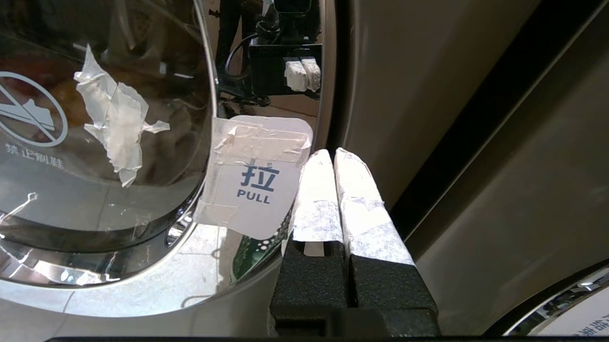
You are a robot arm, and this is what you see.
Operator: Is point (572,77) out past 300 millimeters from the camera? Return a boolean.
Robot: false
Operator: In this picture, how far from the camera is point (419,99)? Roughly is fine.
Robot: approx. 182 millimeters
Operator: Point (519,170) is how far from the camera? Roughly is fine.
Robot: approx. 170 millimeters
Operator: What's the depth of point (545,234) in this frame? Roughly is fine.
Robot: approx. 176 millimeters
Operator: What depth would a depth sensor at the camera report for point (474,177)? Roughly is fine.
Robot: approx. 188 millimeters
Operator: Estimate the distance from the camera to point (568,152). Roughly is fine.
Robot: approx. 155 millimeters
